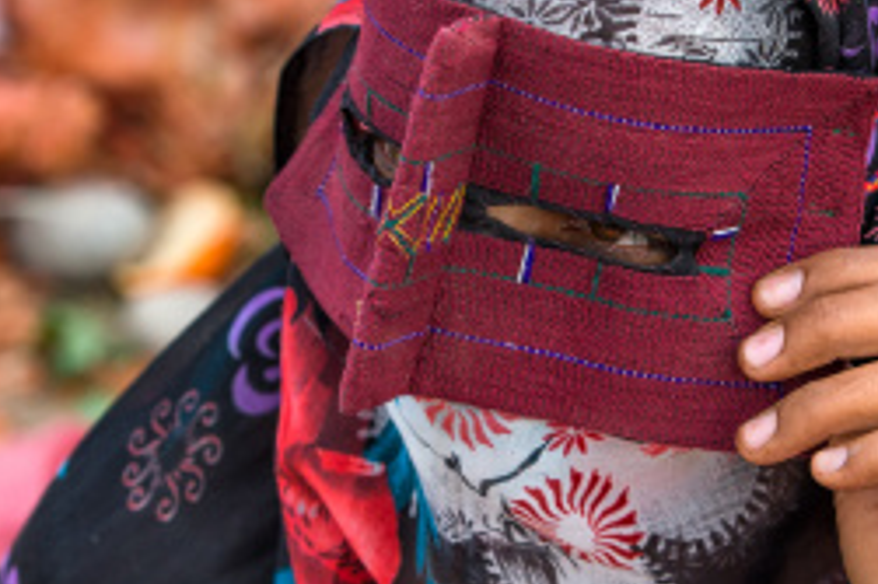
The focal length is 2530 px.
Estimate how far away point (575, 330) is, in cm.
76.3
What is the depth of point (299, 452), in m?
0.853
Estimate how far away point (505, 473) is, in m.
0.808
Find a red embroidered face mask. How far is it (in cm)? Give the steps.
Pixel: (561, 218)
Opposite edges: (267, 197), (855, 239)
Size in the image = sqrt((855 - 267)^2 + (239 - 197)^2) = 589 px
Actual size ≈ 17.5 cm
Depth = focal length * actual size / size in the image = 2530 * 17.5 / 589 = 75.2 cm
